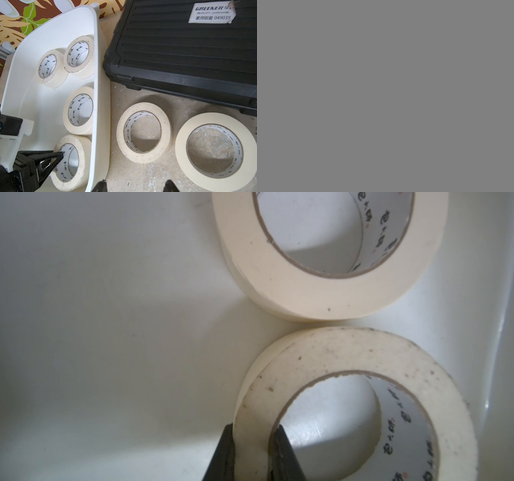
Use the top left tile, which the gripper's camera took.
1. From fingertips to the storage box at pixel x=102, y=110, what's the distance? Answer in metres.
0.195
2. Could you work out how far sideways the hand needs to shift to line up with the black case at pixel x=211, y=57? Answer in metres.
0.121 to the right
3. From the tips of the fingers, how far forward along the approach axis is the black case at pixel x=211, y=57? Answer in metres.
0.161
